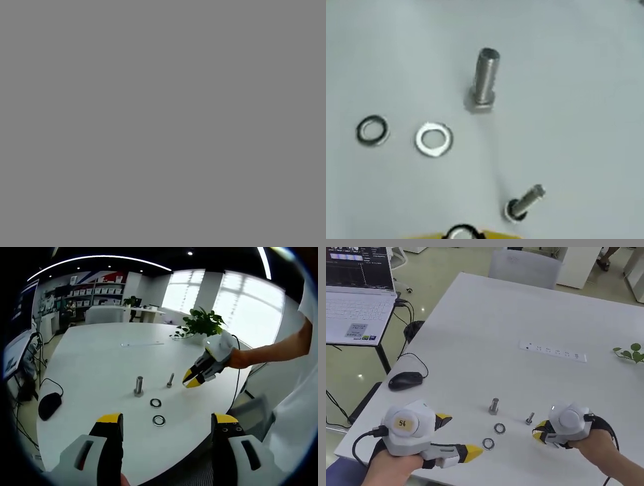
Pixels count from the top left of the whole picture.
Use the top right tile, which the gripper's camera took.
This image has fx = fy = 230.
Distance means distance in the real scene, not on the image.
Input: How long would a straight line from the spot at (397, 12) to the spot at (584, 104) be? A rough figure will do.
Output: Looks like 13 in.
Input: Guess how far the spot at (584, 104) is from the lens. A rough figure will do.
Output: Approximately 11 in.
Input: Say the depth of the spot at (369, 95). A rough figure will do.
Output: The depth is 9 in.
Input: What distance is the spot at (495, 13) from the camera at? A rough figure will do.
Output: About 15 in from the camera.
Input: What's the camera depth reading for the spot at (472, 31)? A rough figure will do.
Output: Its depth is about 13 in.
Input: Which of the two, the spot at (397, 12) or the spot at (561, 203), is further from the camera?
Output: It's the spot at (397, 12).
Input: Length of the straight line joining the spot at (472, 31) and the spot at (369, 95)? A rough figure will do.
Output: About 7 in.
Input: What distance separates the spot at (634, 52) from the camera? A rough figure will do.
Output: 16 in or so.
